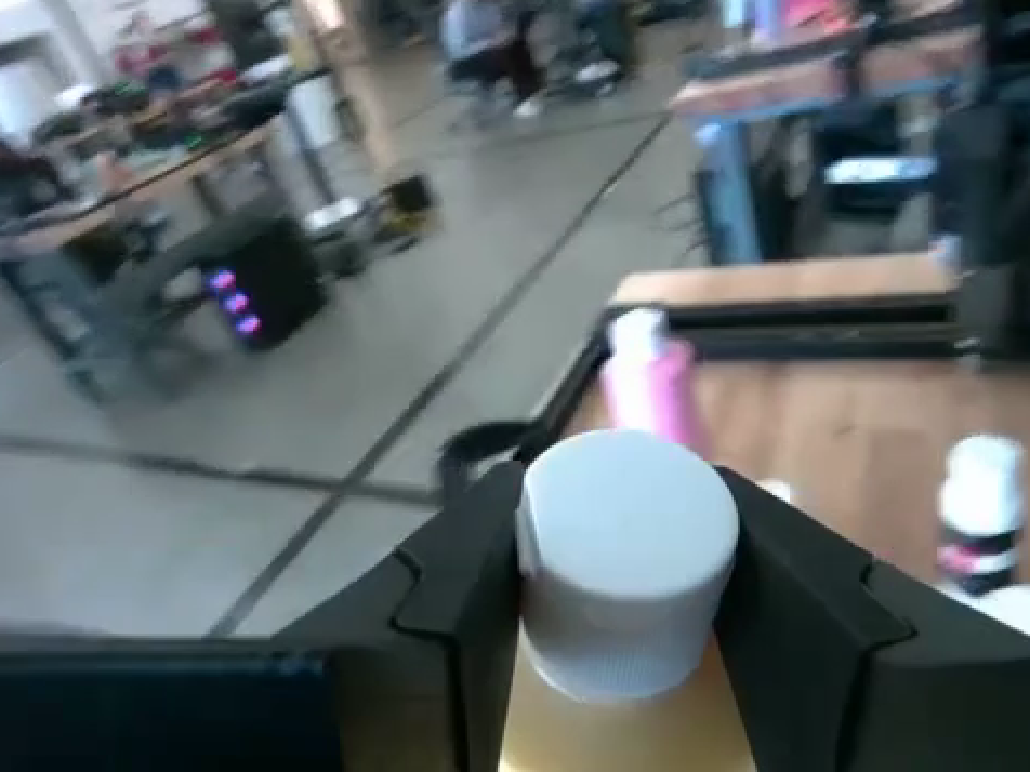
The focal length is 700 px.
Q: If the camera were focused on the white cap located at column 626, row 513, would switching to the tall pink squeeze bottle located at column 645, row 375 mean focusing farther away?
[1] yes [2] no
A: 1
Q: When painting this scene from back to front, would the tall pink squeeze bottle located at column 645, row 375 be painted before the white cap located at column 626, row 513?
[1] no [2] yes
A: 2
